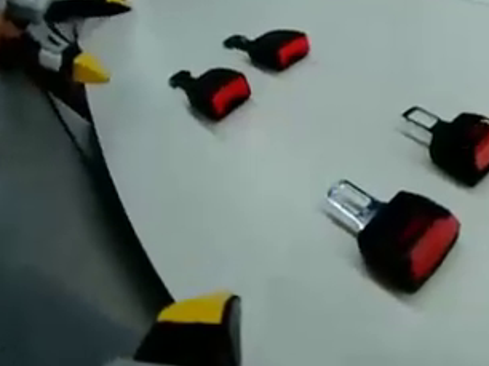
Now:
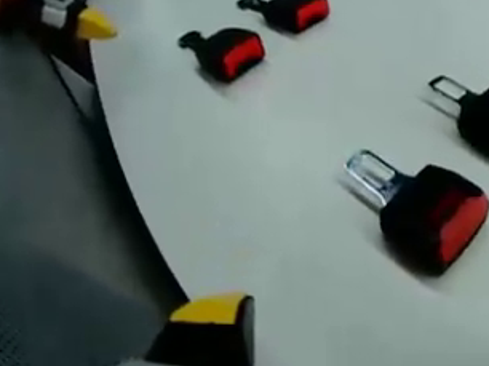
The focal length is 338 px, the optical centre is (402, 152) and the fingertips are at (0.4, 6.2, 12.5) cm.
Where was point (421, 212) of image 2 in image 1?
[392, 236]
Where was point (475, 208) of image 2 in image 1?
[444, 229]
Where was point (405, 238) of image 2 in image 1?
[380, 260]
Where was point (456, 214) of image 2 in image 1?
[425, 236]
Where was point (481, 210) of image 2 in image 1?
[451, 231]
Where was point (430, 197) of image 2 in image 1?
[400, 221]
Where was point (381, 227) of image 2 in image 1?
[359, 250]
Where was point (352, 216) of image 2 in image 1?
[333, 242]
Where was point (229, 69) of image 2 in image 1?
[218, 108]
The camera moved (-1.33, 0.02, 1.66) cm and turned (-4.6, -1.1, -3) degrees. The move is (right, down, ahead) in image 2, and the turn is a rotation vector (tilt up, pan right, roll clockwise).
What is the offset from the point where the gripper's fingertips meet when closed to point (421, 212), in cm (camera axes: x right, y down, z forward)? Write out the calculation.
In image 1: (392, 236)
Lens distortion: small
With the camera's turn undone = (392, 236) rotated by (4.6, 1.1, 3) degrees = (395, 207)
Shift in x = 395 - 421 = -26 px
Pixels from centre = 395 - 402 = -7 px
Depth = (focal length · move right - pixels from centre · move ahead) / shift = (338 · (-1.33) - (-7) · 1.66) / (-26) = (-449.54 - (-11.62)) / (-26) = -437.92 / (-26) = 16.8 cm
Right of the camera = (x - centre x) · depth / focal length = (421 - 402) · 16.8 / 338 = 0.9 cm
Down from the camera = (y - centre y) · depth / focal length = (212 - 152) · 16.8 / 338 = 3.0 cm
Offset = (right, down, depth) - fingertips = (0.9, 3.0, 16.8) - (0.4, 6.2, 12.5) = (0.5, -3.2, 4.3) cm
Between the fingers? no
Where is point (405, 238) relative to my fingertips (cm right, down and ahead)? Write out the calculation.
In image 1: (380, 260)
Lens distortion: small
With the camera's turn undone = (380, 260) rotated by (4.6, 1.1, 3) degrees = (382, 230)
Shift in x = 382 - 405 = -23 px
Pixels from centre = 382 - 402 = -20 px
Depth = (focal length · move right - pixels from centre · move ahead) / shift = (338 · (-1.33) - (-20) · 1.66) / (-23) = (-449.54 - (-33.2)) / (-23) = -416.34 / (-23) = 18.1 cm
Right of the camera = (x - centre x) · depth / focal length = (405 - 402) · 18.1 / 338 = 0.2 cm
Down from the camera = (y - centre y) · depth / focal length = (238 - 152) · 18.1 / 338 = 4.6 cm
Offset = (right, down, depth) - fingertips = (0.2, 4.6, 18.1) - (0.4, 6.2, 12.5) = (-0.2, -1.6, 5.6) cm
Between the fingers? no
